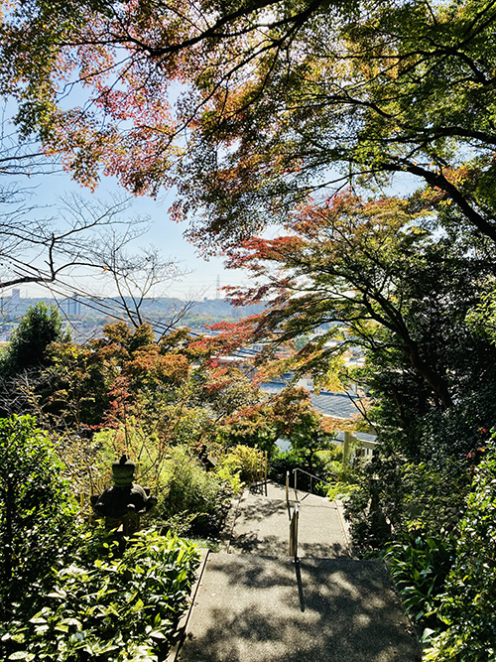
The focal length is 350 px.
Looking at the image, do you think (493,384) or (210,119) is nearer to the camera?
(210,119)

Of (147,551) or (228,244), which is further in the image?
(228,244)

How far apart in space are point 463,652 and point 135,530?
2874 millimetres

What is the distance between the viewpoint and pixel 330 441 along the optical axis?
10.4m

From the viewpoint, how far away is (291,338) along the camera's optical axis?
231 inches

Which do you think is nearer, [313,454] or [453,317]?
[453,317]

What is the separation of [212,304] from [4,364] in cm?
3719

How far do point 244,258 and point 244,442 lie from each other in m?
6.58

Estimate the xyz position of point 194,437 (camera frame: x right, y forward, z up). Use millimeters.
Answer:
(-1093, 7148, -2186)

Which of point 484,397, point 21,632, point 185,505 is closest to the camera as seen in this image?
point 21,632

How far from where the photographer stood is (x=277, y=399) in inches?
293

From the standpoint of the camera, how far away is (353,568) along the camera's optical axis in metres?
3.71

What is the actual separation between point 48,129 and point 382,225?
4450 millimetres

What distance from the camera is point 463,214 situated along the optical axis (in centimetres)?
527

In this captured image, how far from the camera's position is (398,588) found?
3.32m

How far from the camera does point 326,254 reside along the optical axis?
513 centimetres

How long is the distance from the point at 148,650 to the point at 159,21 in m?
4.61

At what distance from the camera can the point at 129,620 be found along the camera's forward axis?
2428 millimetres

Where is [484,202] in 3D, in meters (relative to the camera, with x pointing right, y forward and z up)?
(3.22, 4.73, 1.74)

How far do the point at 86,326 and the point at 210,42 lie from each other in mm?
9179

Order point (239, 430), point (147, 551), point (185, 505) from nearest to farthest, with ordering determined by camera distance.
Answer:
1. point (147, 551)
2. point (185, 505)
3. point (239, 430)

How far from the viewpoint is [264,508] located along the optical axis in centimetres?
656

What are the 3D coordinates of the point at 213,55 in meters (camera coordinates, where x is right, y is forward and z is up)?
(-0.30, 3.03, 2.41)
